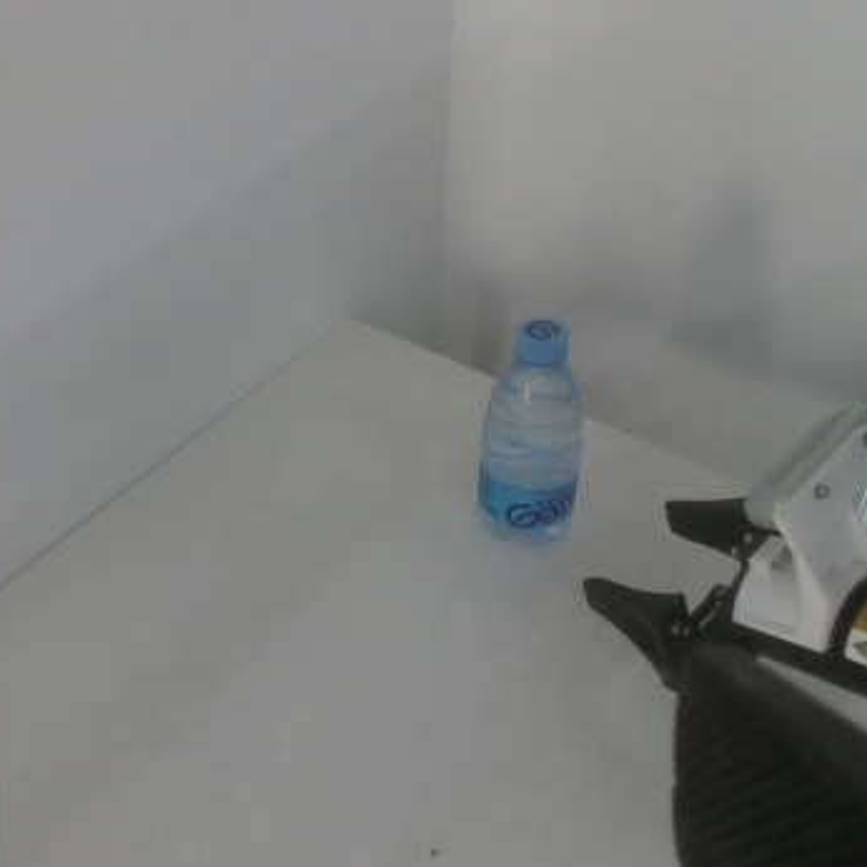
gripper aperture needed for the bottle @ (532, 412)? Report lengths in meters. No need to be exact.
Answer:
Roughly 0.06 m
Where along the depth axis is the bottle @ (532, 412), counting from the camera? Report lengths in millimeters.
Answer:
Roughly 689 mm
